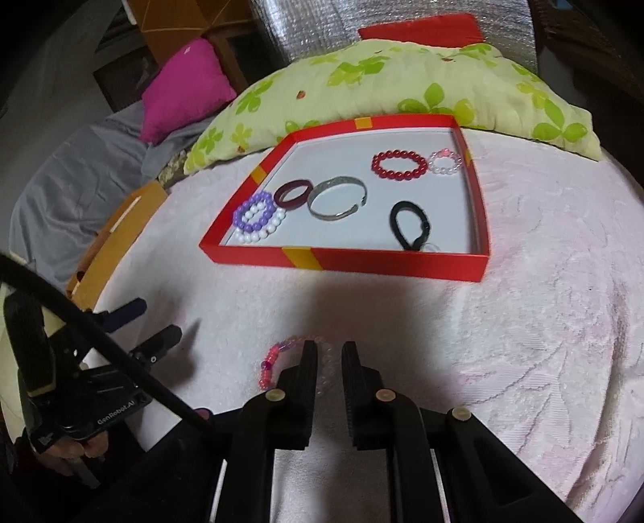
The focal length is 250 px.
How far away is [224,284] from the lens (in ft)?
0.78

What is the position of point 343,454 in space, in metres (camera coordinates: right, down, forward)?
(0.010, 0.102, 0.121)

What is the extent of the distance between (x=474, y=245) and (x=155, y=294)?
0.36 m

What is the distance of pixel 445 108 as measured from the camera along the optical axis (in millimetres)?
264

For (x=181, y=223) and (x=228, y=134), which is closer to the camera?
(x=181, y=223)

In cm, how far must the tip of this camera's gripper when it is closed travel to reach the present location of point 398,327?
5.5

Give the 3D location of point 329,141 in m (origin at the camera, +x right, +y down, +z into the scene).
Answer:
(0.005, -0.225, 0.346)

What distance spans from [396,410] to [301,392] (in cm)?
3.3

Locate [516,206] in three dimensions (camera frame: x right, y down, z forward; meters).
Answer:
(0.187, -0.076, 0.182)

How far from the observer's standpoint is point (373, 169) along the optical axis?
0.26 m

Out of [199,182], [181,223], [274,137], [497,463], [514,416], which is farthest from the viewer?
[199,182]

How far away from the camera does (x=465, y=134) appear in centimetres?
27.6

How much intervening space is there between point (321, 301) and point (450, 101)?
0.34 meters

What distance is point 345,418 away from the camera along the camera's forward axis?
0.13m

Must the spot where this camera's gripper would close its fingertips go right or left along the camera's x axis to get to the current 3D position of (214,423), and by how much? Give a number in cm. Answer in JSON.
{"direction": "left", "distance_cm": 3.6}

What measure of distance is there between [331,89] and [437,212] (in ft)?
0.97

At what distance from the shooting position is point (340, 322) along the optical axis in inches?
6.80

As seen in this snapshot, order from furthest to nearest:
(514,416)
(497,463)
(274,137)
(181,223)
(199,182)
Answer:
(199,182)
(274,137)
(181,223)
(514,416)
(497,463)

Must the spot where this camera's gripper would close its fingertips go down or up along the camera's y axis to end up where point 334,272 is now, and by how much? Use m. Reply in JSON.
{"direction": "up", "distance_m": 0.045}

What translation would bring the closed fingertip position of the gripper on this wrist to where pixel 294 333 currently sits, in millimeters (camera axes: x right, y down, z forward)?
(-25, 1, 50)

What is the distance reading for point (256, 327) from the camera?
0.634ft

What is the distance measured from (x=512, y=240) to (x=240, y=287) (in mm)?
251

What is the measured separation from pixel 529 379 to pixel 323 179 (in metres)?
0.28

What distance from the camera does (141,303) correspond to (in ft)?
0.66

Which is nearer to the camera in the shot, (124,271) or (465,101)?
(465,101)

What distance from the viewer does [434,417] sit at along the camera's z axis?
6.7 centimetres

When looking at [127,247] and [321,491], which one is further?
[127,247]
